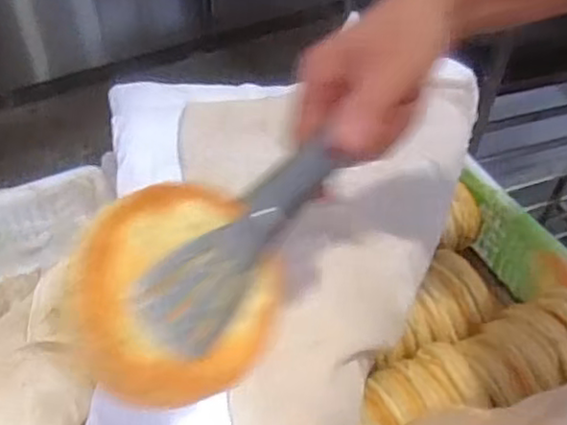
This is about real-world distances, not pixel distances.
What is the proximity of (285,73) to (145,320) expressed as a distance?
2672 millimetres

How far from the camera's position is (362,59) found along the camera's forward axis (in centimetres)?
40.3

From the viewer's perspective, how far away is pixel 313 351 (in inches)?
20.61

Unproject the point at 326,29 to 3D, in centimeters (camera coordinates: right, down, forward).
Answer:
(17.8, -75.3, 275.9)

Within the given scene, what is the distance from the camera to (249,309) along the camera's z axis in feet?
1.029

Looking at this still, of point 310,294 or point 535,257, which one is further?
point 535,257

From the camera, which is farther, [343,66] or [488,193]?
[488,193]

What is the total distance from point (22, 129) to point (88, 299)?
239.4cm

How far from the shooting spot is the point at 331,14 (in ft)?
8.903

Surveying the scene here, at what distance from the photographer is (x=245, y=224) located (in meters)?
0.326

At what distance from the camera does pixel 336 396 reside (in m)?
0.513

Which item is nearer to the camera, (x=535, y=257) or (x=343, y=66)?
(x=343, y=66)

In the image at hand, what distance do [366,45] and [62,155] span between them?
6.592 feet

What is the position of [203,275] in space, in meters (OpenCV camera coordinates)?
(-0.036, 0.029, 0.306)

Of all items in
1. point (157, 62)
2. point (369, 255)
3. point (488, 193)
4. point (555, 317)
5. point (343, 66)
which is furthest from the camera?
point (157, 62)

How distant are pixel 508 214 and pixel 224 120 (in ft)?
1.125

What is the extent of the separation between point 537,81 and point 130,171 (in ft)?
2.918

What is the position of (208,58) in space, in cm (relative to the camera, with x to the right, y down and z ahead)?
(-29.8, -61.6, 268.4)

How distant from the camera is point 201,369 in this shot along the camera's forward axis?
0.294 meters

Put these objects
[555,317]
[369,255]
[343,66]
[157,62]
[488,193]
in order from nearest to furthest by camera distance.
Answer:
[343,66]
[369,255]
[555,317]
[488,193]
[157,62]

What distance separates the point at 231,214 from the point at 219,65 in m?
2.491

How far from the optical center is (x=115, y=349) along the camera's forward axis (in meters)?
0.276

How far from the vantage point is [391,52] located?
1.313 feet
